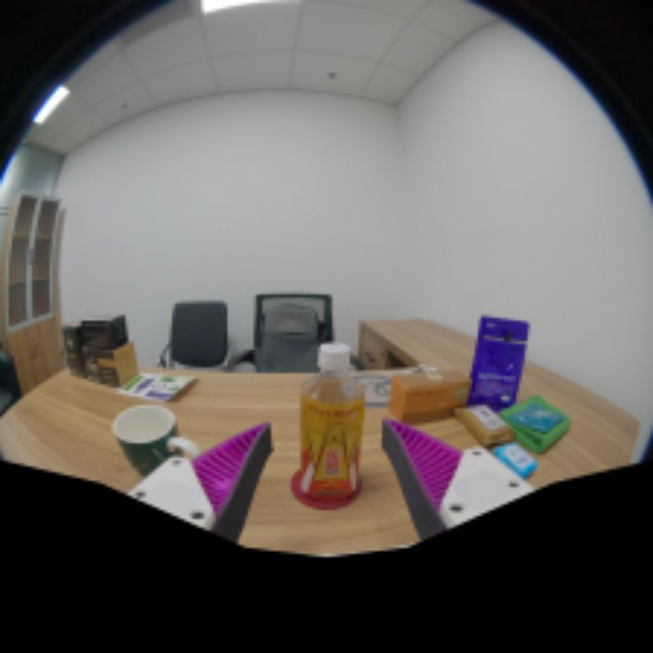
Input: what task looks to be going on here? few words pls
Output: gripping or placing a bottled drink
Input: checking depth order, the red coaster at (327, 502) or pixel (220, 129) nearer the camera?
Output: red coaster at (327, 502)
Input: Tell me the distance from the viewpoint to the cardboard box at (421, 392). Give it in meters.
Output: 0.46
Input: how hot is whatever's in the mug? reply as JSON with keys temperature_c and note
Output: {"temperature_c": null, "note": "can't tell temperature from a photo"}
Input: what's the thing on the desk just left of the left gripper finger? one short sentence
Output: It's a dark green and white mug.
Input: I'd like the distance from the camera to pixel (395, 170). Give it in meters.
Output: 1.74
